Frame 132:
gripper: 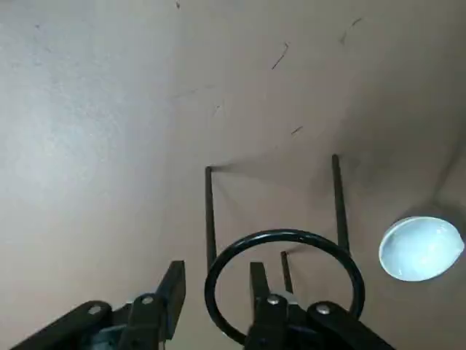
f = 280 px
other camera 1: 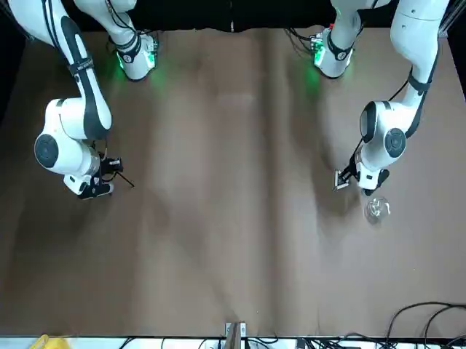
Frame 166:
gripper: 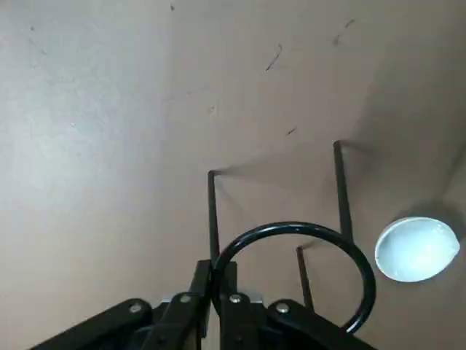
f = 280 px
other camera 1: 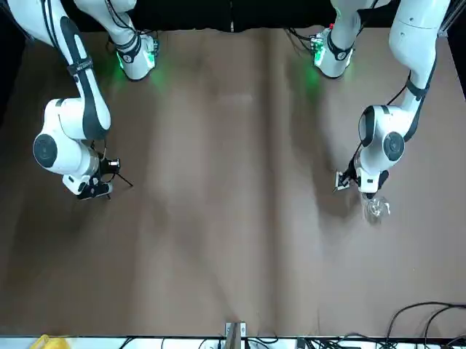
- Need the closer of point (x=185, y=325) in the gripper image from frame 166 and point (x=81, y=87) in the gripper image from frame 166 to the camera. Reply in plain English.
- Point (x=185, y=325) in the gripper image from frame 166.
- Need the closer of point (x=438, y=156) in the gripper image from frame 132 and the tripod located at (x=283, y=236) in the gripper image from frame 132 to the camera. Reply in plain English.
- The tripod located at (x=283, y=236) in the gripper image from frame 132 is in front.
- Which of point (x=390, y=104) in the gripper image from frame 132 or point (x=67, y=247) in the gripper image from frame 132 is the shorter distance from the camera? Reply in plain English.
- Point (x=390, y=104) in the gripper image from frame 132 is in front.
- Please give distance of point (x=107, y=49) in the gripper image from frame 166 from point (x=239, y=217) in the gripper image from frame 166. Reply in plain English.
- Roughly 183 millimetres in a straight line.
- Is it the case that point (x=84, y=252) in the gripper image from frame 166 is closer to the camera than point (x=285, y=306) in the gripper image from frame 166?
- no
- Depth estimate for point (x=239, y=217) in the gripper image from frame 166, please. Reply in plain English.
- 268 millimetres from the camera.
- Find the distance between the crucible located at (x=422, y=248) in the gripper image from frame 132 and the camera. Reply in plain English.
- The depth is 251 millimetres.
